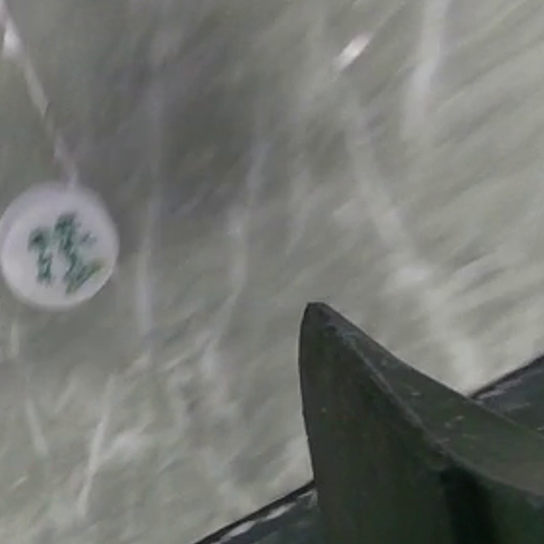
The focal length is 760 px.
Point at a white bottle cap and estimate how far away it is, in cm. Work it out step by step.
Pixel: (55, 242)
Edges: (28, 189), (83, 300)
Apparent span = √((83 − 28)² + (300 − 189)²) = 124 px
Actual span ≈ 3.3 cm
Depth = focal length × actual span ÷ apparent span = 760 × 3.3 ÷ 124 = 20.2 cm
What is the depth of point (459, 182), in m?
0.236
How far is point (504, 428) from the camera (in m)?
0.086
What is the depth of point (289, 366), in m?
0.238
